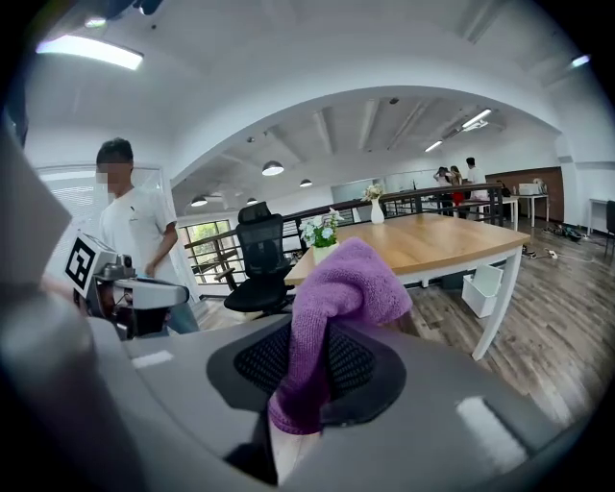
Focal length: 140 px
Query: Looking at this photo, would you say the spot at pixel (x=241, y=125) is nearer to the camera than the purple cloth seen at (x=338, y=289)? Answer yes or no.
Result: No
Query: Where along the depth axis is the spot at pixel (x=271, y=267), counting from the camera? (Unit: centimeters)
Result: Looks like 134.0 centimeters.
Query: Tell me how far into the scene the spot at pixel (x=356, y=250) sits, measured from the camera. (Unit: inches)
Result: It's roughly 4.2 inches from the lens.
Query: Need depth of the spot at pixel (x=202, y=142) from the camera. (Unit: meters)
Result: I'd estimate 1.565 meters.
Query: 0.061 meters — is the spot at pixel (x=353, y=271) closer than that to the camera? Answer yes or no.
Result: No
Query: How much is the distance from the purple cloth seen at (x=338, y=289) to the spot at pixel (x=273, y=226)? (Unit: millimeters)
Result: Best guess: 1284 millimeters.
